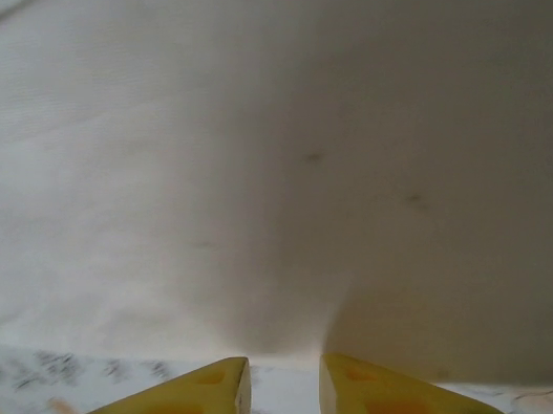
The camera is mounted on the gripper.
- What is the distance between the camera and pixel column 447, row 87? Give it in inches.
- 2.6 inches
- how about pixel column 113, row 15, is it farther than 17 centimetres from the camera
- No
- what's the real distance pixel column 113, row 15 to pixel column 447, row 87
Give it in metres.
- 0.065 metres
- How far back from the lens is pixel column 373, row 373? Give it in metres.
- 0.078 metres
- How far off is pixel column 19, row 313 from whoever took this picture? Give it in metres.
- 0.160 metres
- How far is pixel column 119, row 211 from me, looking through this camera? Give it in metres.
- 0.110 metres
